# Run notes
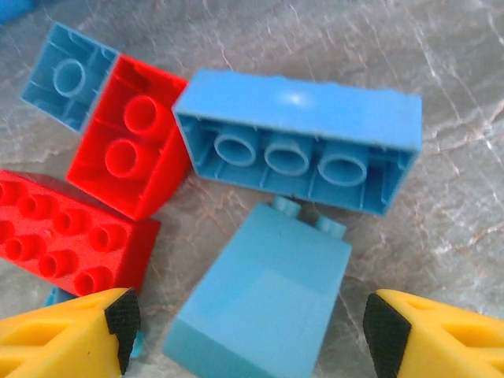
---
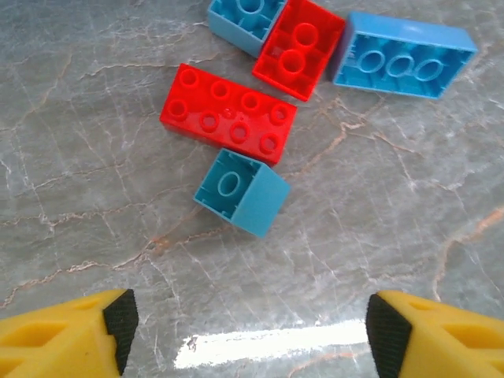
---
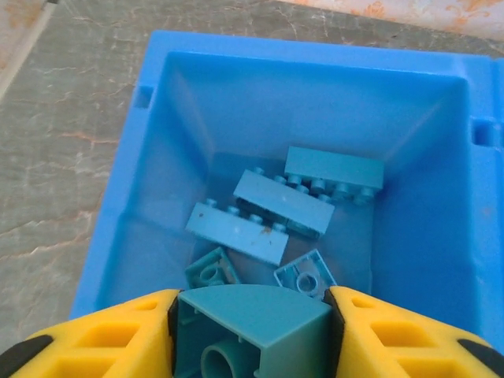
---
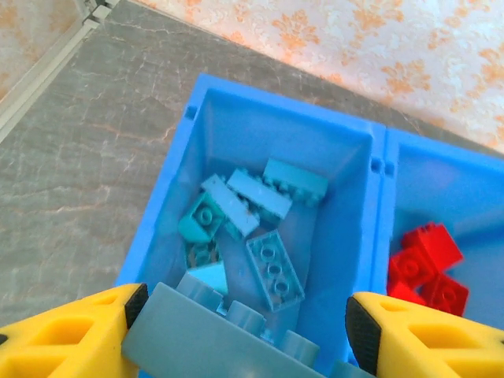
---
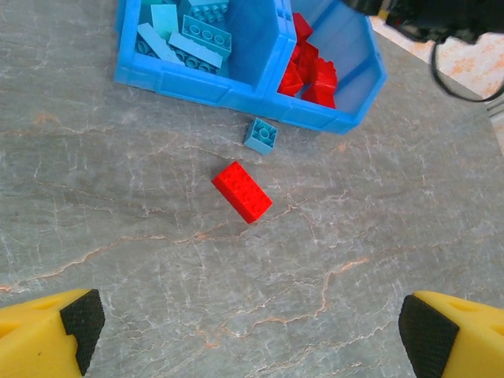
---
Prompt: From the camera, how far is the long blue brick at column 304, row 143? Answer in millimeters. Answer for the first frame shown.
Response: 85 mm.

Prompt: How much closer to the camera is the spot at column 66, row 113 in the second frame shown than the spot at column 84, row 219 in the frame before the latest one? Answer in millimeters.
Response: 134 mm.

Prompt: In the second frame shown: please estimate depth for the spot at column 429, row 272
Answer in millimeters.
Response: 183 mm.

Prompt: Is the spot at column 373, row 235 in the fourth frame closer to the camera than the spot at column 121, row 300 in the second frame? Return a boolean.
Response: False

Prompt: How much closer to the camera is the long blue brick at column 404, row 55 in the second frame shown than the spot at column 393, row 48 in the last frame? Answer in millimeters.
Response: 526 mm.

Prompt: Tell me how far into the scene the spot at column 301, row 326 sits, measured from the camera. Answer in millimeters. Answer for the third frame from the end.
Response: 71 mm.

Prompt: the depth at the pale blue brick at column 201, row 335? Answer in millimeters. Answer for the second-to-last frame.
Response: 70 mm.

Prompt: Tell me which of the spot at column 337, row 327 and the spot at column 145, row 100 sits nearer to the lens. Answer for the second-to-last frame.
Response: The spot at column 337, row 327.

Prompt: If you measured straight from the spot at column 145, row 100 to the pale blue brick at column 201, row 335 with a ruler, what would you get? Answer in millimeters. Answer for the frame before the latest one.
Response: 335 mm.

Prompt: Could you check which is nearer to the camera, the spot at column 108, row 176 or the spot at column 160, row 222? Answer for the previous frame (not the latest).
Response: The spot at column 160, row 222.

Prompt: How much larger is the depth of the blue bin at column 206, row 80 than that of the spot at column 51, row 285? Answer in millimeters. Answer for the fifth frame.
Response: 74 mm.

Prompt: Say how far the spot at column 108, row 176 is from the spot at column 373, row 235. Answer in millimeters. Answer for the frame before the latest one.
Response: 258 mm.

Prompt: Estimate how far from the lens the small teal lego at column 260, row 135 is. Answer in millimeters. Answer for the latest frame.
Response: 371 mm.

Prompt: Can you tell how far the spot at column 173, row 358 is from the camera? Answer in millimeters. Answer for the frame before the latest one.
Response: 68 mm.

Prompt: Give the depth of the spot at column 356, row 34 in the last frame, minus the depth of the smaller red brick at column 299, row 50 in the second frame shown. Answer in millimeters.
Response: 264 mm.

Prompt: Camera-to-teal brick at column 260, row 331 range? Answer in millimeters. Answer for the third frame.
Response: 67 mm.

